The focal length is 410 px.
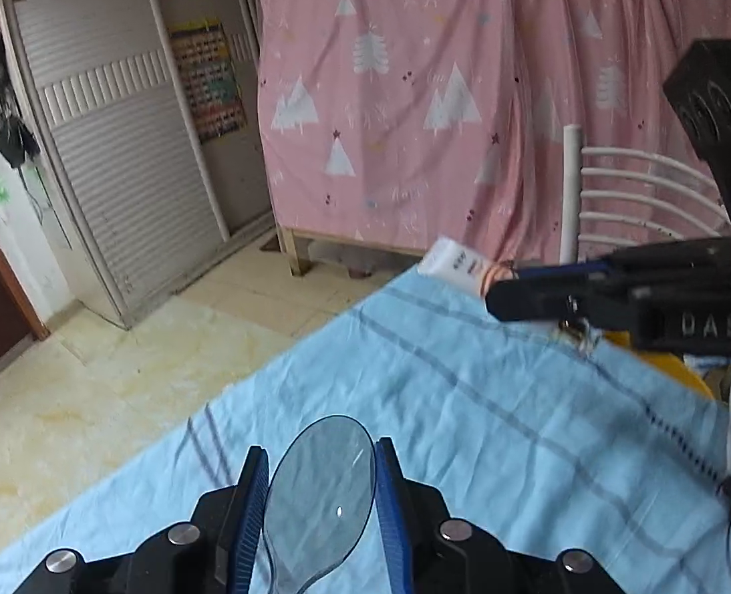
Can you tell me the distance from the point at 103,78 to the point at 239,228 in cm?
118.9

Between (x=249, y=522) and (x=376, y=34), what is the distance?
1511 mm

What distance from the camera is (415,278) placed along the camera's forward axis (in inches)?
15.11

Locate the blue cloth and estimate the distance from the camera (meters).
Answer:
[450, 407], 0.255 meters

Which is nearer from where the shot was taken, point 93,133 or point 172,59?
point 93,133

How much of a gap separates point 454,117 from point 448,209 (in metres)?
0.317

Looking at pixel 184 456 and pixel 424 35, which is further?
pixel 424 35

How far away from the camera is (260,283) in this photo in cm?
192.8

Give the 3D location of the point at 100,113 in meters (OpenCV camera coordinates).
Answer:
(-1.111, -0.856, 1.399)

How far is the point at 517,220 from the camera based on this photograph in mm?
1256

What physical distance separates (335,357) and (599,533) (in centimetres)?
21.7

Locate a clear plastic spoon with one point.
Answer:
(317, 494)

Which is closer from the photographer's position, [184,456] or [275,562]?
[275,562]

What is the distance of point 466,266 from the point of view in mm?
181

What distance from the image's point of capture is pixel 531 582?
2.48 inches

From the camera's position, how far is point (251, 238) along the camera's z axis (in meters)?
2.340

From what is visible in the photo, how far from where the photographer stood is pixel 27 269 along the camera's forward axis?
1.701 meters

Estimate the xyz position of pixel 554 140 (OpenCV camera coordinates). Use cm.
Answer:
(61.9, -52.2, 117.5)

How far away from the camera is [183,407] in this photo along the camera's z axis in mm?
1302
